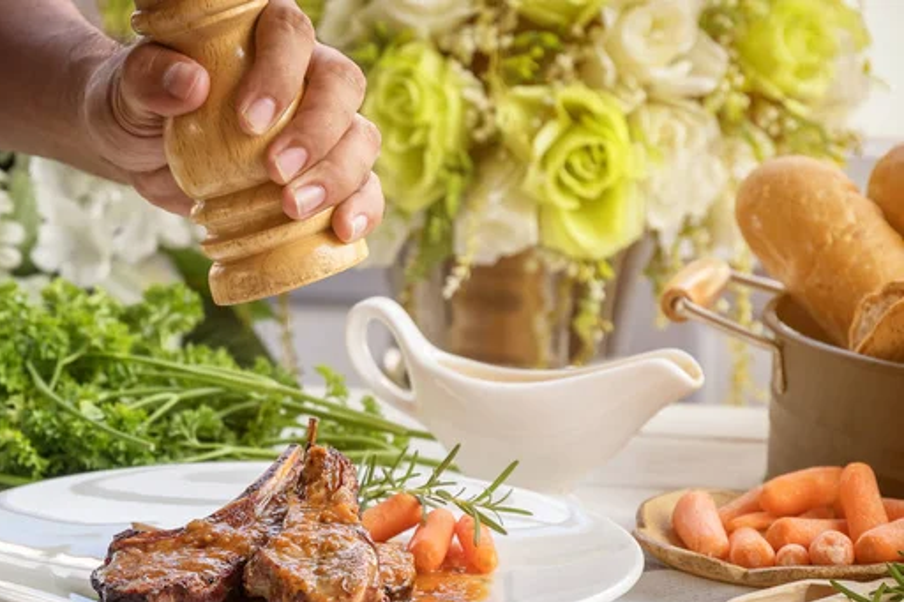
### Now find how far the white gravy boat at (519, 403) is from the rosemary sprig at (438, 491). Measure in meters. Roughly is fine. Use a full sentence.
The direct distance between the rosemary sprig at (438, 491) and the white gravy boat at (519, 403) works out to 0.12 m.

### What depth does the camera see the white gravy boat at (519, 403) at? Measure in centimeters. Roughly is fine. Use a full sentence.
Measured from the camera, the white gravy boat at (519, 403) is 102 cm away.

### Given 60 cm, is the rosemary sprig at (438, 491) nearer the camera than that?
no

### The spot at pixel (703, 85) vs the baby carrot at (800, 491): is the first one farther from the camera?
yes

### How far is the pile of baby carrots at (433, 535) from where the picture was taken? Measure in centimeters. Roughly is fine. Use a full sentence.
In this image, the depth of the pile of baby carrots at (433, 535) is roughly 89 cm.

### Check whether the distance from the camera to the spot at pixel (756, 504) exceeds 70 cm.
yes

